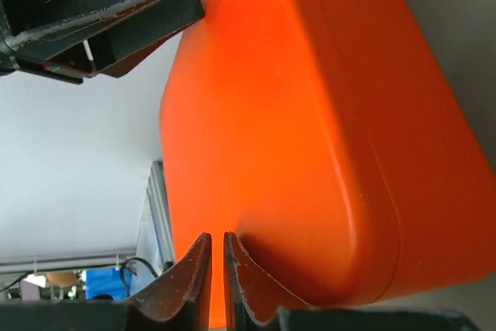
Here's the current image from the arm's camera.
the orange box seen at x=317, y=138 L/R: Right.
